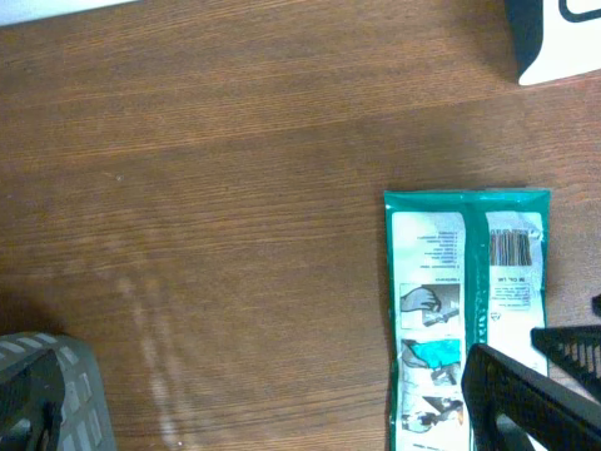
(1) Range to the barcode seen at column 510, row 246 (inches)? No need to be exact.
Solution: 14
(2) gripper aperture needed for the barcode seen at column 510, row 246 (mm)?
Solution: 34
